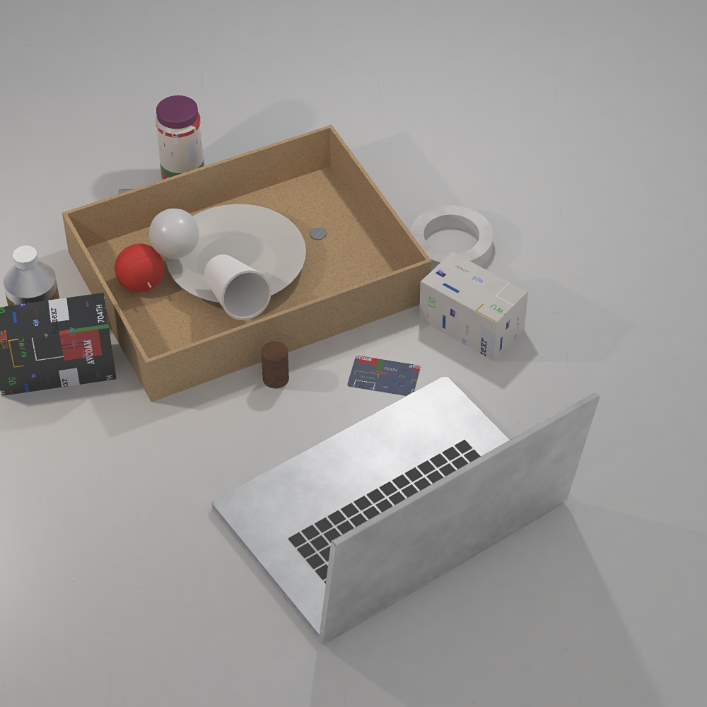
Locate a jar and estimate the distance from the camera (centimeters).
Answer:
(179, 136), 257.6 centimeters

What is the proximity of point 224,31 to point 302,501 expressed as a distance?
3.040ft

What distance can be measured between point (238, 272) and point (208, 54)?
578 mm

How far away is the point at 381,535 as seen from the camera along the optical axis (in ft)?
6.659

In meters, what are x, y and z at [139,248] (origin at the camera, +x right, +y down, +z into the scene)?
(-0.282, -0.138, 2.498)

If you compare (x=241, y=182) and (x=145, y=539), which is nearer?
(x=145, y=539)

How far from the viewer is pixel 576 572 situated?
2.231m

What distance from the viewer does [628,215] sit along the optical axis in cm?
263.4

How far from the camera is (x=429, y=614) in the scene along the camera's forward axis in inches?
86.28

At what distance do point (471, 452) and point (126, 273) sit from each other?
0.522 meters

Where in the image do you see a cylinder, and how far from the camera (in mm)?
[275, 365], 2390 mm

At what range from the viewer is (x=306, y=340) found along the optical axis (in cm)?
246.6

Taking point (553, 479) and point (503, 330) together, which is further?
point (503, 330)

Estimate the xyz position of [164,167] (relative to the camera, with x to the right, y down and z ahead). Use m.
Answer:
(-0.262, -0.258, 2.631)

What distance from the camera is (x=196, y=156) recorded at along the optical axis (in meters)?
2.617

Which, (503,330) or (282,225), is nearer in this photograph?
(503,330)

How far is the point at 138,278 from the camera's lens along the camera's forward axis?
2493mm

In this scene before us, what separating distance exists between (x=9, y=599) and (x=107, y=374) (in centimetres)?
34.9

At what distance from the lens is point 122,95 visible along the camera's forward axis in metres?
2.810
